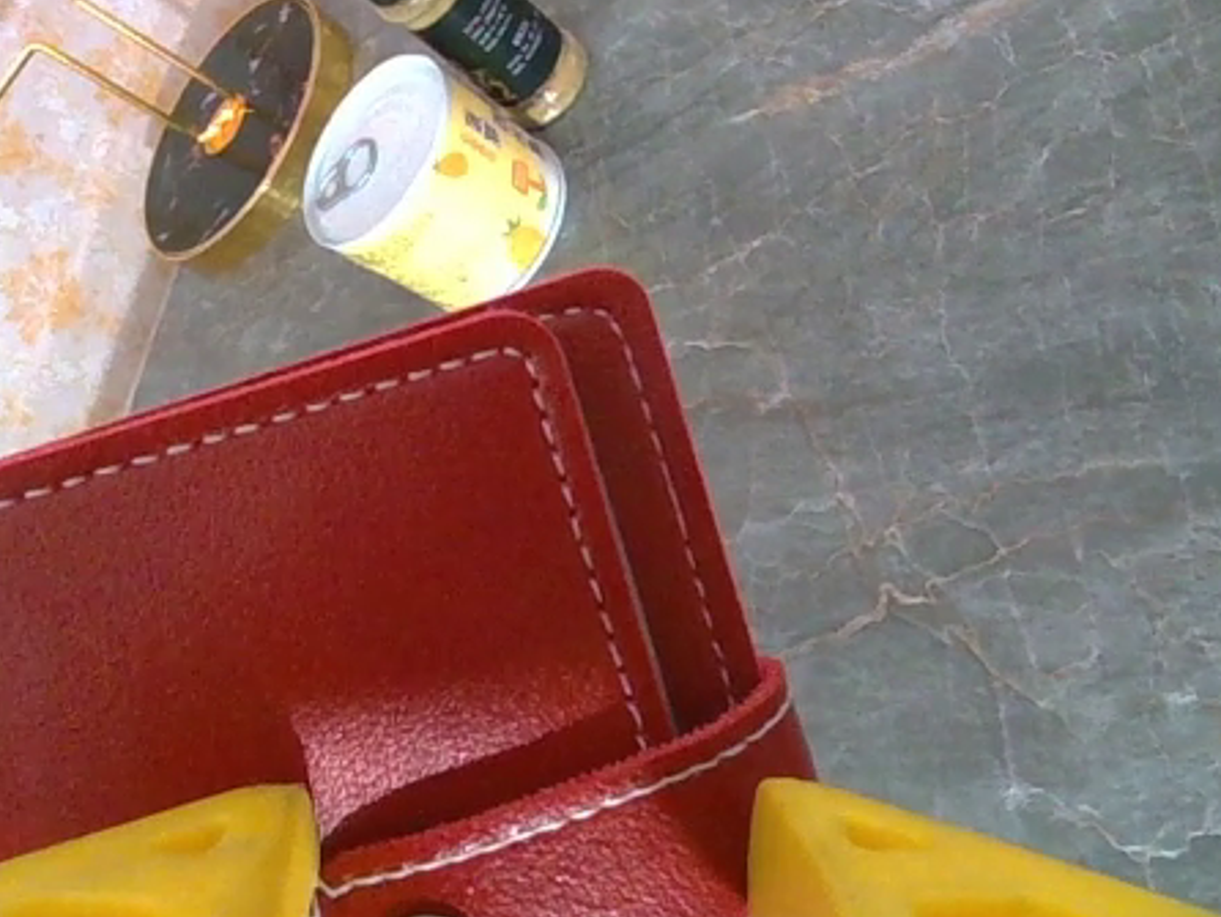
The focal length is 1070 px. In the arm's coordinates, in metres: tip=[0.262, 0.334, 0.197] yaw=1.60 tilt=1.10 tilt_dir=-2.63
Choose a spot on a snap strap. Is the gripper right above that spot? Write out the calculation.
Snap strap: pixel (466, 880)
Going straight down, the gripper lands at: (532, 831)
Error right in the picture ≈ -0.002 m
Error up in the picture ≈ -0.004 m
Picture right, in the arm's axes = (cos(yaw), sin(yaw)) = (cos(1.60), sin(1.60)) = (-0.029, 1.000)
Picture up, in the arm's axes = (-sin(yaw), cos(yaw)) = (-1.000, -0.029)
Move = error right × picture right + error up × picture up = -0.002 × (-0.029, 1.000) + (-0.004) × (-1.000, -0.029) = (0.004, -0.002) m
Goal = tip + move = (0.262, 0.334) + (0.004, -0.002) = (0.266, 0.332) m
Length of the move = √(0.004² + (-0.002)²) = 0.004 m
Lined up (within 0.02 m)? 0.004 < 0.02, so yes
